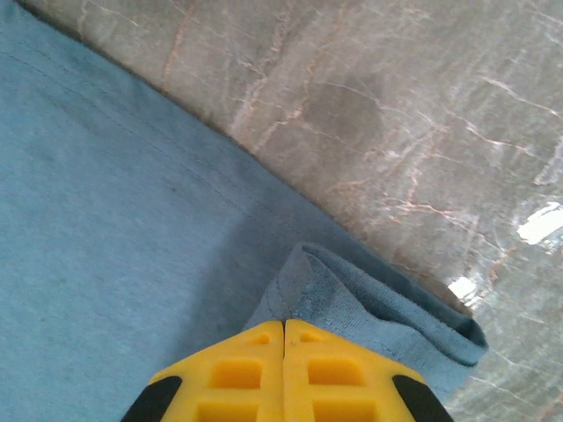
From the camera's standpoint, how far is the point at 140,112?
12.7 cm

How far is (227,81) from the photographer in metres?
0.120

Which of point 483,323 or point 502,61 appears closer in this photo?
point 502,61

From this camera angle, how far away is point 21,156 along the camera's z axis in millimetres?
138

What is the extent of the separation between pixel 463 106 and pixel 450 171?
0.071 feet

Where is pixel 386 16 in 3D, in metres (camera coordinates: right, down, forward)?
(0.032, -0.061, 0.108)

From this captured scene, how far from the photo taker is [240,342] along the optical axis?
77 mm

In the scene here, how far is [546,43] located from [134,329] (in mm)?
188

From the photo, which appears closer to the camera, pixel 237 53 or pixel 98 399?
pixel 237 53

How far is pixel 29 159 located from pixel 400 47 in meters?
0.147

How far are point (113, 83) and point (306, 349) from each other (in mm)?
114

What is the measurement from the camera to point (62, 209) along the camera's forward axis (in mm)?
143

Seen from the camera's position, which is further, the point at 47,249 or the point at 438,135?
the point at 47,249

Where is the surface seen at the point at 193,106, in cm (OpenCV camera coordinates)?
(-3.3, -3.7, 12.4)

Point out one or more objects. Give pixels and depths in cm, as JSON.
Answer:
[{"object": "hem", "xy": [378, 303], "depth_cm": 12.1}]

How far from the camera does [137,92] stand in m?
0.124

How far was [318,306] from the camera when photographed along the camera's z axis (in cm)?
11.5

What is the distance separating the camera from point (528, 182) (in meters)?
0.115
